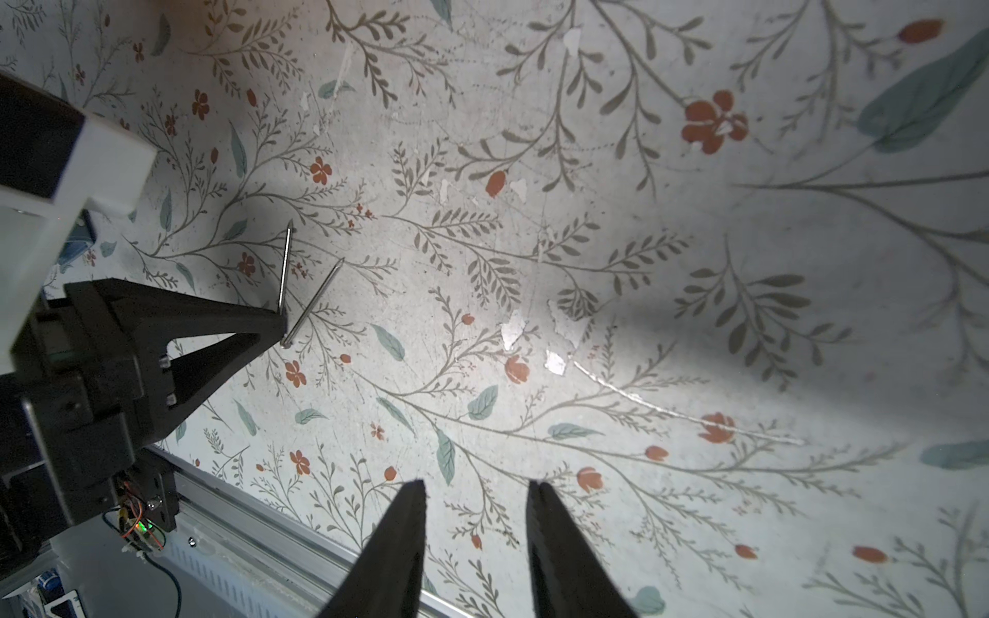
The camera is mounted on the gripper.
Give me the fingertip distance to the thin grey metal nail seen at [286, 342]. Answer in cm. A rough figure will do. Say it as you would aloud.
nineteen centimetres
